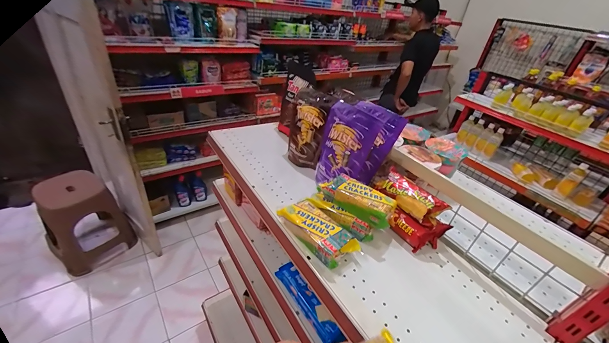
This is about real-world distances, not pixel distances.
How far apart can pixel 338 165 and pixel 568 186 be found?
53.41 inches

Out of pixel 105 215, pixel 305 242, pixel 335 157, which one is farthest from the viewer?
pixel 105 215

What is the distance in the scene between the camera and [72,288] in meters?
1.38

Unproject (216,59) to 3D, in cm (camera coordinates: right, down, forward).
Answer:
(-52.4, -66.3, 158.8)

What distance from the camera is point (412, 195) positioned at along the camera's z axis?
1.826 feet

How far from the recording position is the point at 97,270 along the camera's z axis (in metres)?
1.44

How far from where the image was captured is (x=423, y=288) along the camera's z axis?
49.4 centimetres

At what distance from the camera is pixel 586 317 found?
399 mm

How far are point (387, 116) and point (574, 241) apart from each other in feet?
1.72

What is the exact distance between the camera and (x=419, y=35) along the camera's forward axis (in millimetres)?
2017

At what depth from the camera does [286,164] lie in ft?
3.47

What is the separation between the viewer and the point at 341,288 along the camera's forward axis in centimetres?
46.6

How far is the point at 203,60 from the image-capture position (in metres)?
1.53

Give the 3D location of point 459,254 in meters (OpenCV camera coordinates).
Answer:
(0.334, 0.178, 0.576)

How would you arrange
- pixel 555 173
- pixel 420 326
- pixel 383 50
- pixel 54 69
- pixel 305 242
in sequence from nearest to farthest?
pixel 420 326
pixel 305 242
pixel 54 69
pixel 555 173
pixel 383 50

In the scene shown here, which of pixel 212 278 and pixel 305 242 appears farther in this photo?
pixel 212 278

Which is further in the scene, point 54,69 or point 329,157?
point 54,69

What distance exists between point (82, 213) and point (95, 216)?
312 mm

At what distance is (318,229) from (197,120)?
4.679ft

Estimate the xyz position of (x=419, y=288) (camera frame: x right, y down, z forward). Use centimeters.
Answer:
(21.3, 21.5, 49.2)

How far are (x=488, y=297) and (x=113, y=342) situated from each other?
1.58m

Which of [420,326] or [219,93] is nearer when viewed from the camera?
[420,326]

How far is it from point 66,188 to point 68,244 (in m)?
0.30
